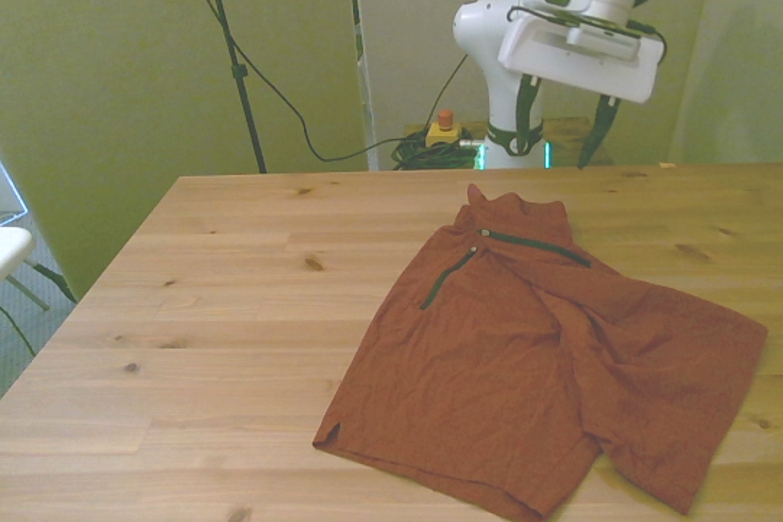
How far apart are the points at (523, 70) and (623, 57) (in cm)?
12.7
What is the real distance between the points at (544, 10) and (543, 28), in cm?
2.1
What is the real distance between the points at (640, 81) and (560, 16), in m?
0.134
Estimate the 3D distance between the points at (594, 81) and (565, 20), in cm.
8.4
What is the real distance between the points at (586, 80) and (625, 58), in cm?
5.6
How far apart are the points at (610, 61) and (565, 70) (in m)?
0.058
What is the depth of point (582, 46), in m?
0.691
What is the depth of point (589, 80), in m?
0.700
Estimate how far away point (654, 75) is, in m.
0.708
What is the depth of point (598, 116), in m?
0.721
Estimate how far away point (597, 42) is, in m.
0.690
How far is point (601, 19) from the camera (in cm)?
66.0
